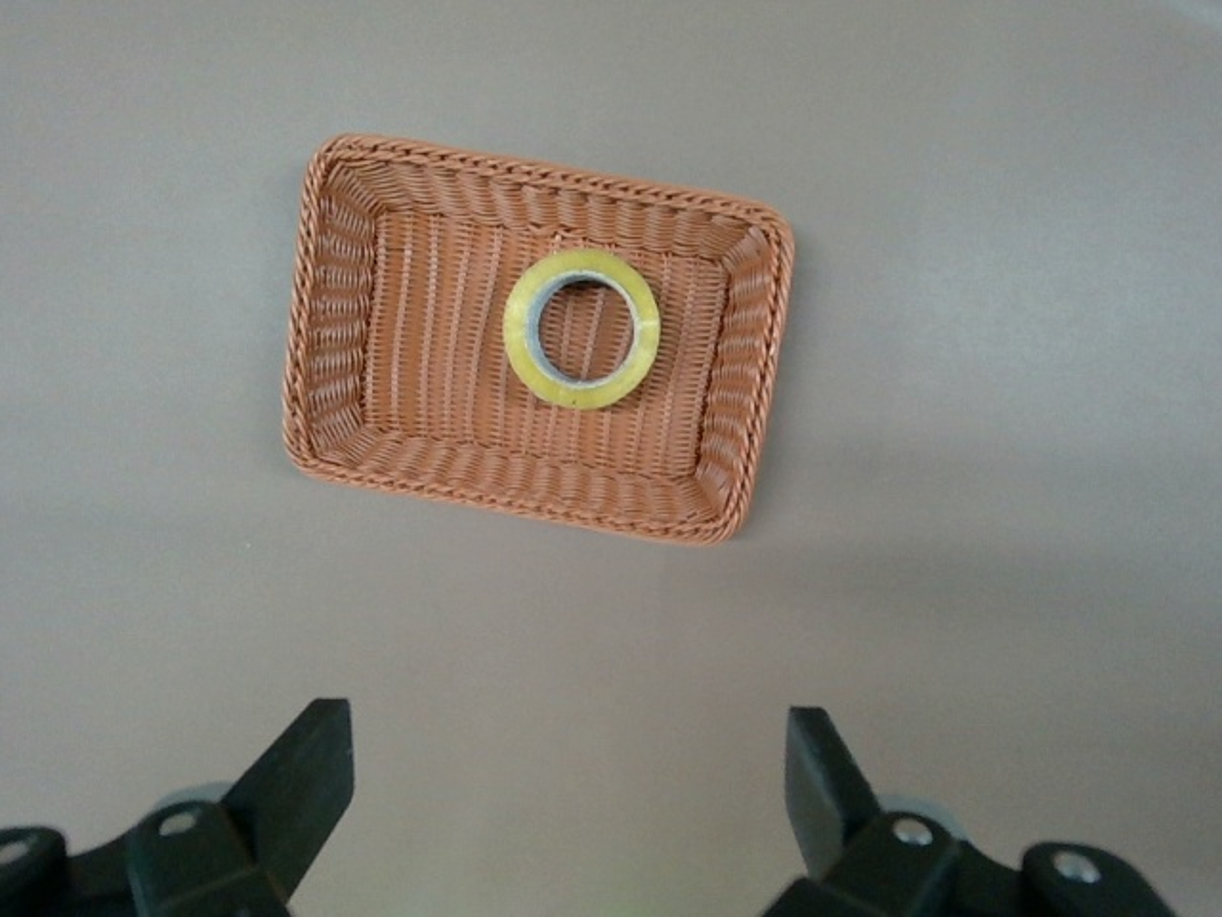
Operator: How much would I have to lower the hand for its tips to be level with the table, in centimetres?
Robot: approximately 43.9 cm
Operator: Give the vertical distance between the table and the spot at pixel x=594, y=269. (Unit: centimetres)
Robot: approximately 5.8 cm
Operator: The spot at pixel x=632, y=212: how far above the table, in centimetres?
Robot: approximately 4.2 cm
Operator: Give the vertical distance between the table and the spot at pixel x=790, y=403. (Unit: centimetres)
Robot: approximately 0.0 cm
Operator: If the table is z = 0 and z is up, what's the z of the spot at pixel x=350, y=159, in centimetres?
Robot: approximately 5.9 cm
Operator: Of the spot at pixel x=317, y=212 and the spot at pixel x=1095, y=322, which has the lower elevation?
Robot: the spot at pixel x=1095, y=322
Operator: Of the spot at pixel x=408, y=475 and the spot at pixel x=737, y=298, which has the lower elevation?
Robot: the spot at pixel x=737, y=298
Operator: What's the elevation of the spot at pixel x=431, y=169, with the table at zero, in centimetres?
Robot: approximately 5.2 cm
